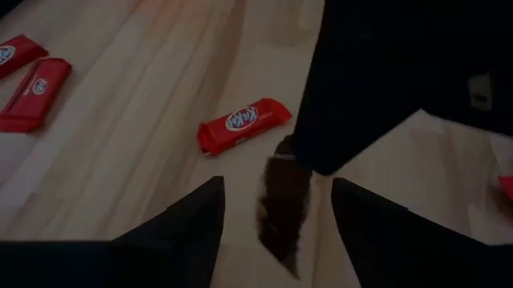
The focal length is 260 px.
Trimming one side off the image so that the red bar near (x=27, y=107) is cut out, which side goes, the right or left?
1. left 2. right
1

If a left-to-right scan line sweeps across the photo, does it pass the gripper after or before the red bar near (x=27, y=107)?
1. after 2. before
1

